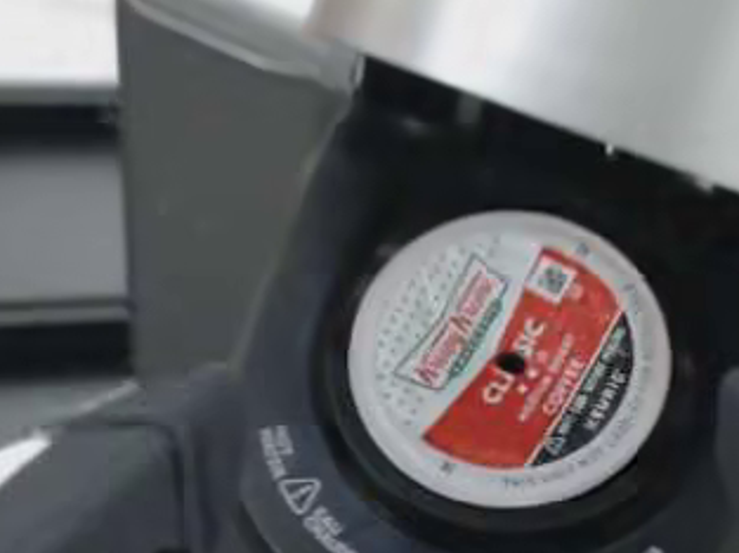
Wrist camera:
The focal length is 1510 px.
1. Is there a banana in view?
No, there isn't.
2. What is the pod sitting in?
It is sitting in the dark holder of a coffee machine.
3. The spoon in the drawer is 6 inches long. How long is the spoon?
The spoon is 6 inches long.
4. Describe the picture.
A used-looking coffee pod with a red, white and black lid and a hole in its middle sits in the dark holder of an open coffee machine.
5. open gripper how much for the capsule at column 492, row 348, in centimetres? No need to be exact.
5 centimeters
